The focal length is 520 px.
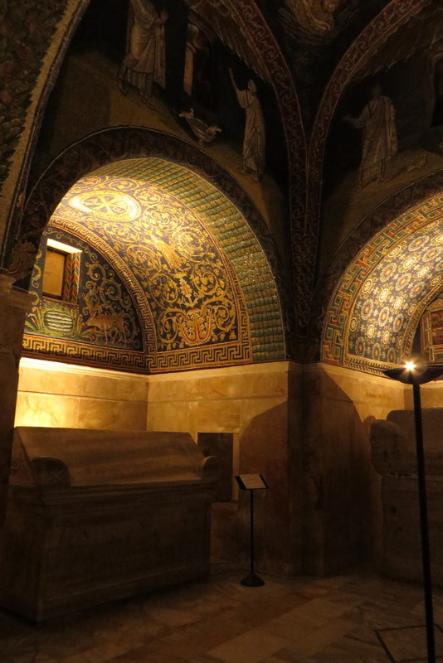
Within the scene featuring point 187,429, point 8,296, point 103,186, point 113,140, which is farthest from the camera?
point 187,429

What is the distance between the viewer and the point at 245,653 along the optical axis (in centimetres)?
392

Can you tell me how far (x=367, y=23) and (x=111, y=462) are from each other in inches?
233

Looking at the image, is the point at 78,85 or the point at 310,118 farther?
the point at 310,118

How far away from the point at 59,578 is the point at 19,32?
429cm

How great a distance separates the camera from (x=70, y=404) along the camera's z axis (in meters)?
6.84

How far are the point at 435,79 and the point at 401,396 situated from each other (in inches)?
174

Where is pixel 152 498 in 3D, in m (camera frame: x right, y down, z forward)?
(-0.68, 1.63, 5.10)

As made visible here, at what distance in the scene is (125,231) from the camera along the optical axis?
6.95 meters

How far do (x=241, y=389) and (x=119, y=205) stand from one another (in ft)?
9.12

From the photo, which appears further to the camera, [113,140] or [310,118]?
[310,118]

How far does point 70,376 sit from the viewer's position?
22.6 ft

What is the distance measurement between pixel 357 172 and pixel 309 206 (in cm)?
75

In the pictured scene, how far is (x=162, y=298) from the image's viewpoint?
7.65 metres

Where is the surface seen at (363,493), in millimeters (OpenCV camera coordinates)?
(1904, 2170, 6980)

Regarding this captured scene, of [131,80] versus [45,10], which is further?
[131,80]

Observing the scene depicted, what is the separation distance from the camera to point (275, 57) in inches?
254

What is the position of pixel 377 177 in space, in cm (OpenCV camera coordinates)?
(194, -192, 651)

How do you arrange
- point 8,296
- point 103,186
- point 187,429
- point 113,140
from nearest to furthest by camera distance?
point 8,296
point 113,140
point 103,186
point 187,429

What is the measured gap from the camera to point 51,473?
14.1 ft

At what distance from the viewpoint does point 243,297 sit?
6.79m

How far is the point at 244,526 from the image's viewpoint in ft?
21.1

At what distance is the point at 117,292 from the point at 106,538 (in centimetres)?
388
